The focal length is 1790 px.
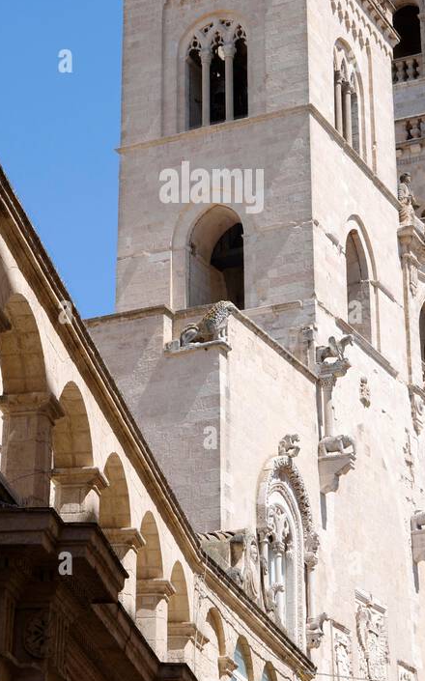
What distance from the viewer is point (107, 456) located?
58.8ft

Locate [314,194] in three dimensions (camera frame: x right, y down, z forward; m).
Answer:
(1.92, -2.74, 33.55)

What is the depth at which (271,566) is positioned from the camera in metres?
28.5

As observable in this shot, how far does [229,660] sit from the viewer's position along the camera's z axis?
22735mm

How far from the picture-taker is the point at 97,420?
17.4 meters

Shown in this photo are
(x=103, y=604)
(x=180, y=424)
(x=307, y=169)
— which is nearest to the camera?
(x=103, y=604)

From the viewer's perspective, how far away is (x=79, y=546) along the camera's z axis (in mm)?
13617

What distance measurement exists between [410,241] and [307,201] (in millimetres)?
6015

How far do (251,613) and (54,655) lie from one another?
32.8ft

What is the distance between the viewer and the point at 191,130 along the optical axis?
35.6 meters

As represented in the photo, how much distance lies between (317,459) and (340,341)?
8.29 feet

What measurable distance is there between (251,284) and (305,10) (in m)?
5.87

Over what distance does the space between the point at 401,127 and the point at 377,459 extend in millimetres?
15252

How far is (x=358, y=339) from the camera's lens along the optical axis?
1342 inches

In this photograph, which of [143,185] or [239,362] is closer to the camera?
[239,362]

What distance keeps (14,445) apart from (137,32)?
76.2ft

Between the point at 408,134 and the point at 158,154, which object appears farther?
the point at 408,134

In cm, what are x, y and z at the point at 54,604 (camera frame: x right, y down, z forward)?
(-122, 203, 1398)

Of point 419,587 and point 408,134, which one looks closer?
point 419,587

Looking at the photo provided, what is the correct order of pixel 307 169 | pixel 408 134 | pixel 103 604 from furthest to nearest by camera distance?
pixel 408 134, pixel 307 169, pixel 103 604

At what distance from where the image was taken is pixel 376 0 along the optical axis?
129ft

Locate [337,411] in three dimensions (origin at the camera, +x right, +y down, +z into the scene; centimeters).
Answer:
(223, 125, 3204)

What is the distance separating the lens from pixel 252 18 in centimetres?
3592
